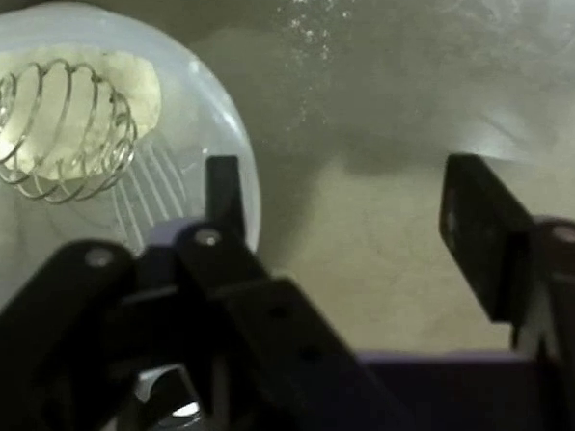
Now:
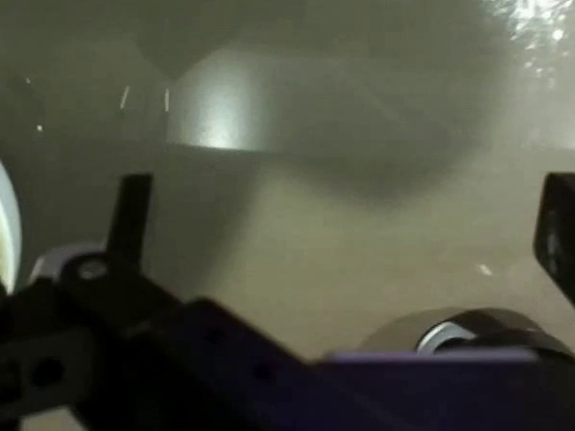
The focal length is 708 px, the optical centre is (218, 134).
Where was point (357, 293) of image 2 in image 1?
hidden
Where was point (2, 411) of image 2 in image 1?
on the gripper
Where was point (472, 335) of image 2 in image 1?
hidden
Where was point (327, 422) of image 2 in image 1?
on the gripper
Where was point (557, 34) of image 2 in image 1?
out of view
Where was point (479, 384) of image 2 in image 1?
on the gripper
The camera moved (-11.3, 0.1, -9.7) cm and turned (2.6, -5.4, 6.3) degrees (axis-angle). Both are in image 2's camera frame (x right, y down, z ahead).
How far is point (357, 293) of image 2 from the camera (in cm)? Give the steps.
Same point in image 1: hidden, so can't triangulate
Depth by eye ≈ 41.5 cm
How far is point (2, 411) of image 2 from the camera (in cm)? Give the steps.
Same point in image 1: it moves with the camera, so can't triangulate
Depth by eye ≈ 11.2 cm
